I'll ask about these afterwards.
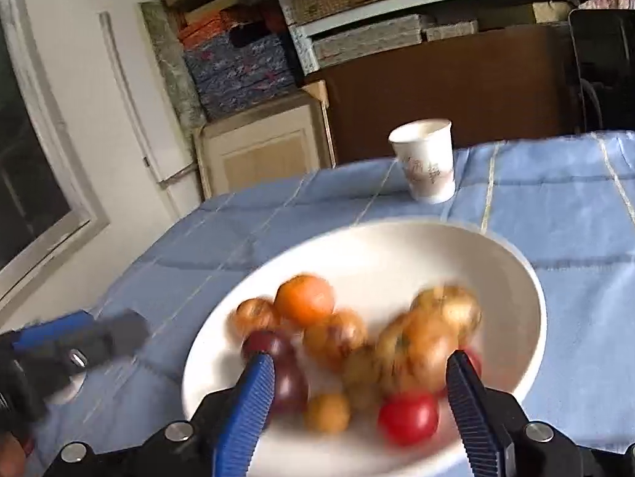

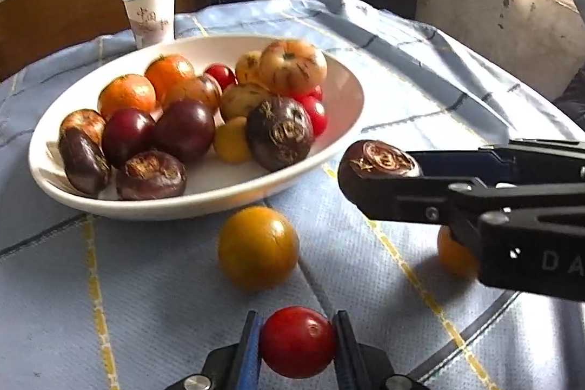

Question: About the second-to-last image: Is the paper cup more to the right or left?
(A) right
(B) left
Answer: (A) right

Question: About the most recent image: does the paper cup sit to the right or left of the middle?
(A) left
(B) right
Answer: (A) left

